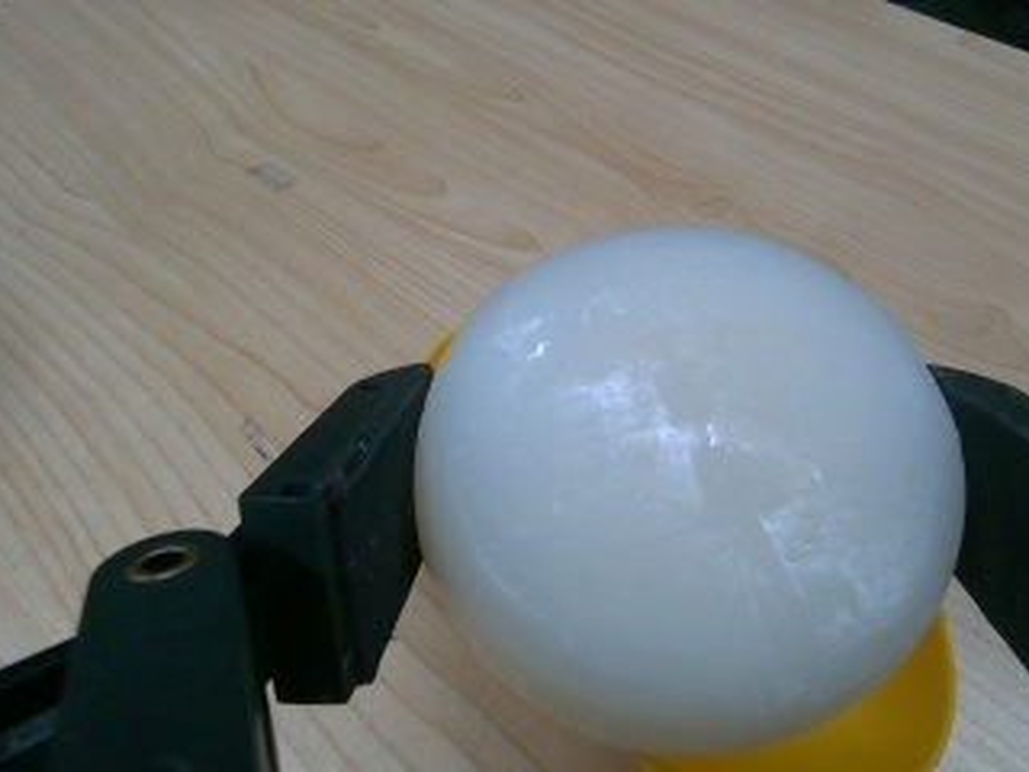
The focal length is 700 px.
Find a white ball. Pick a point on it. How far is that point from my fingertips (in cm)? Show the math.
Where the fingertips would meet: at (671, 426), depth ≈ 11.2 cm
White ball: at (689, 490), depth ≈ 7.2 cm
Ahead = object depth − fingertip depth = 7.2 − 11.2 = -4.0 cm
Right of the fingertips ≈ -0.1 cm
Down from the fingertips ≈ 0.4 cm
Distance = √(ahead² + right² + down²) = √((-4.0)² + (-0.1)² + 0.4²) = 4.0 cm
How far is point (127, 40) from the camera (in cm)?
34.0
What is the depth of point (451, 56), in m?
0.33
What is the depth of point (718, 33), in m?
0.34
